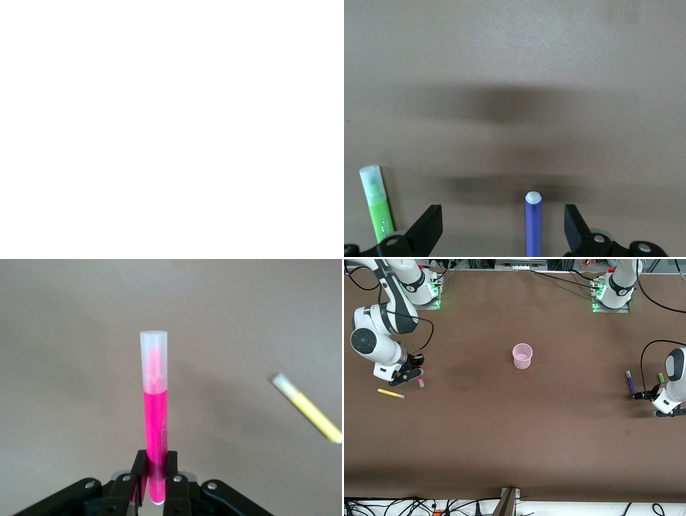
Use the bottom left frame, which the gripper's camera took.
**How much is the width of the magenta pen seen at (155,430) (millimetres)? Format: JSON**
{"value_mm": 15}

